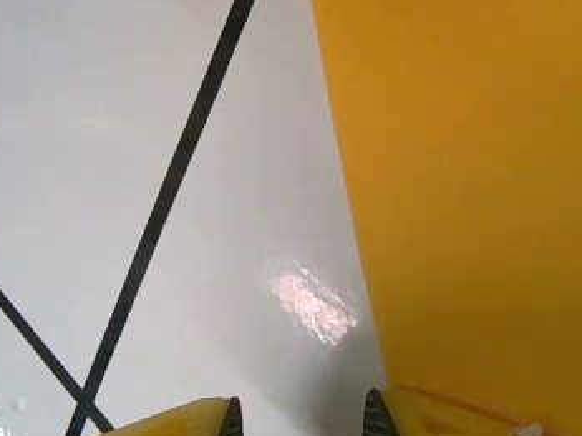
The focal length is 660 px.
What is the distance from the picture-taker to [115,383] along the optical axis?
0.432 ft

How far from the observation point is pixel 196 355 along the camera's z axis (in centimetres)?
11.7

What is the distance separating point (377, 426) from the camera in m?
0.086

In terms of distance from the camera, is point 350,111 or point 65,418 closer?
point 350,111

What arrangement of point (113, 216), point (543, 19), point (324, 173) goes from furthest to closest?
point (113, 216) → point (324, 173) → point (543, 19)

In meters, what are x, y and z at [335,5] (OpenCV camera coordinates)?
(0.006, -0.030, 0.092)

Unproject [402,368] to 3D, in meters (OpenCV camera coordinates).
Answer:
(0.016, 0.021, 0.093)

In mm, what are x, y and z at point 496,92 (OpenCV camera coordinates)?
(26, -16, 81)

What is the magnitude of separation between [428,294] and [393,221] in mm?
11

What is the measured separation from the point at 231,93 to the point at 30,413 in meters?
0.093

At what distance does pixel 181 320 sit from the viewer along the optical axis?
119mm

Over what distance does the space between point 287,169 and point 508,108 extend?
1.38 inches

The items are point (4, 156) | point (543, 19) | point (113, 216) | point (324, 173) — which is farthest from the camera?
point (4, 156)

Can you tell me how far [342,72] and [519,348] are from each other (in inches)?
1.75

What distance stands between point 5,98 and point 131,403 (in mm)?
72

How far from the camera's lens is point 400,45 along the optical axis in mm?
87

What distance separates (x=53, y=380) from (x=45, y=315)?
0.014 m

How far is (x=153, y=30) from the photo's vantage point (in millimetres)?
115

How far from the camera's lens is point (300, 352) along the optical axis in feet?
0.340

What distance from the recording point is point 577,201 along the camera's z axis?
0.251ft

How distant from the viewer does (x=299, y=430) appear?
4.15 inches

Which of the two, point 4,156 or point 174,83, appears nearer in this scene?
point 174,83
